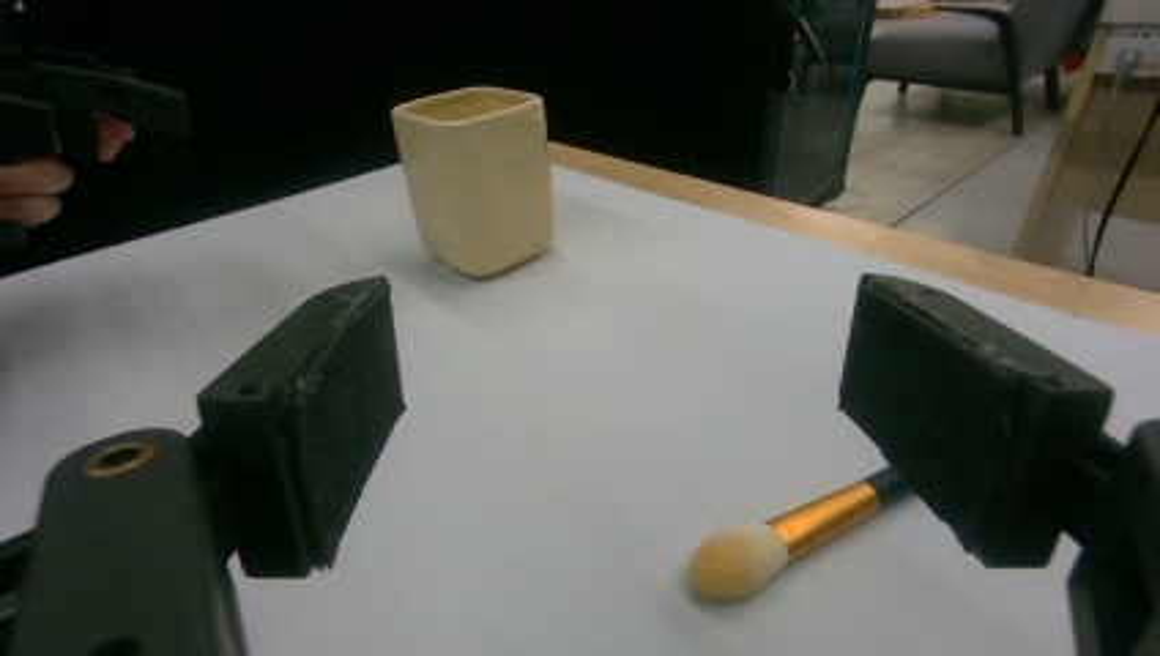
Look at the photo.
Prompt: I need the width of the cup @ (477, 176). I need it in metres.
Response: 0.10 metres

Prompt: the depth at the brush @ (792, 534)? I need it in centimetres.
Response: 21 centimetres

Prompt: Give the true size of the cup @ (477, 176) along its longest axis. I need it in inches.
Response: 6 inches

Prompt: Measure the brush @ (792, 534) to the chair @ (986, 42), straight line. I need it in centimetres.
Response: 340 centimetres

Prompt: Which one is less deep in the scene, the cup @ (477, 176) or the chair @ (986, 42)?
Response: the cup

